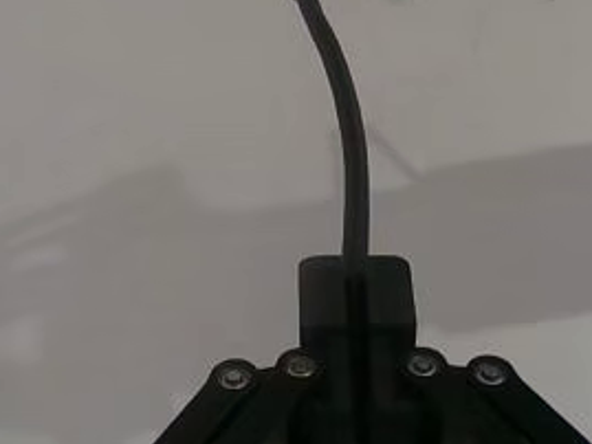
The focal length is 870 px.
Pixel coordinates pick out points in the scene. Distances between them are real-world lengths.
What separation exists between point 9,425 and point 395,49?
21.0cm

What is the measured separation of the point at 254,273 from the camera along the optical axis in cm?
31.2

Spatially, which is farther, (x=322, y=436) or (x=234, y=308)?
(x=234, y=308)

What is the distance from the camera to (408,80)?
0.35m

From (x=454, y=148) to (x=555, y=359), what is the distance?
9.3 cm

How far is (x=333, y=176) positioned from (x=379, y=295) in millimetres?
166

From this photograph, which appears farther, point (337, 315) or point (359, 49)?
point (359, 49)

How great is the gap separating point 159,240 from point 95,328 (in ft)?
0.13

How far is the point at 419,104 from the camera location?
0.34 metres

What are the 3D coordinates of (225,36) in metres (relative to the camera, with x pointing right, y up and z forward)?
(-0.031, 0.082, 0.384)

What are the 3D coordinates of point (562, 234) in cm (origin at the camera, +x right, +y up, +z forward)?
(9.4, -0.4, 30.2)

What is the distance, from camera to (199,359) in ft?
0.97

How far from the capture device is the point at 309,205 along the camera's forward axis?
1.066 feet

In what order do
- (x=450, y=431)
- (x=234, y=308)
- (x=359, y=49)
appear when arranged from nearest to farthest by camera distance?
(x=450, y=431) < (x=234, y=308) < (x=359, y=49)

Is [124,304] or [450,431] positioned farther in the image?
[124,304]

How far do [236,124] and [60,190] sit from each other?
75 millimetres

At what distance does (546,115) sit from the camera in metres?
0.33

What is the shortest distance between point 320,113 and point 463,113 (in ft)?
0.19

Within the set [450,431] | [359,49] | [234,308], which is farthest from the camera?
[359,49]

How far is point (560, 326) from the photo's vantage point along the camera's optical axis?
0.925 ft

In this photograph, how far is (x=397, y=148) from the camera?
0.33 metres

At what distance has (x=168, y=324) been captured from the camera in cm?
30.5

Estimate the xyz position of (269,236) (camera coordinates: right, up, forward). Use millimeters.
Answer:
(-9, -5, 320)
